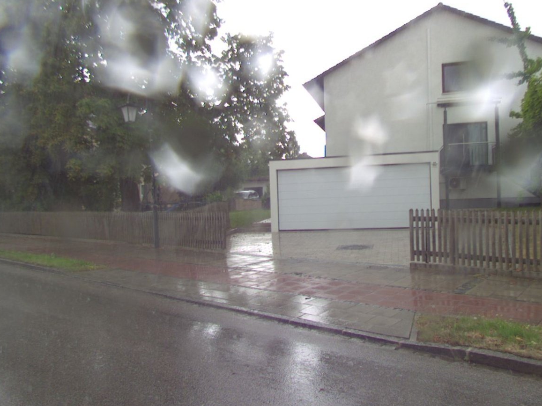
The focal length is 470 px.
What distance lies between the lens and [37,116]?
19751mm

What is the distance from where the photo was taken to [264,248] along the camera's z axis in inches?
526

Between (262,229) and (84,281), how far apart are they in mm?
8657

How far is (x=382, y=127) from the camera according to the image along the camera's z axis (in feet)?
72.5

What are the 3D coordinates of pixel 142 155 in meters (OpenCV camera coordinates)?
(-4.91, -1.79, 18.20)

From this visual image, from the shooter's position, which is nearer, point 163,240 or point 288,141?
point 163,240

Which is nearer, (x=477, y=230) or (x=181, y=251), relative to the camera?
(x=477, y=230)

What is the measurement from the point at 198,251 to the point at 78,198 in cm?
1268

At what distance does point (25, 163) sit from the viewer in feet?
69.1

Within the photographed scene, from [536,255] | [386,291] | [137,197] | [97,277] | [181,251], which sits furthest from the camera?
[137,197]

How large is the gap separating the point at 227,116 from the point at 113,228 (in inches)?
252

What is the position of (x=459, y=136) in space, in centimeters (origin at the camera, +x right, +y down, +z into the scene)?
(874, -300, 2128)

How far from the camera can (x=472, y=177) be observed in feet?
69.2

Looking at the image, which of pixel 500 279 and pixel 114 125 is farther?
pixel 114 125

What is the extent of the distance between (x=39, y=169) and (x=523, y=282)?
20006 millimetres

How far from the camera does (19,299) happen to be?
319 inches

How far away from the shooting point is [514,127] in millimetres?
20585

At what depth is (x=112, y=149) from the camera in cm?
1855

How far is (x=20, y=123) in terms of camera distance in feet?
67.5

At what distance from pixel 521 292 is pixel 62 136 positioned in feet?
53.5

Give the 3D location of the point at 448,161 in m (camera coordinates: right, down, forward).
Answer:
(7.59, -1.74, 19.65)

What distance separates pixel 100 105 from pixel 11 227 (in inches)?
387

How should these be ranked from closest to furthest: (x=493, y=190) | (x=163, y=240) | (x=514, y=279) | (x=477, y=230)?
(x=514, y=279) → (x=477, y=230) → (x=163, y=240) → (x=493, y=190)
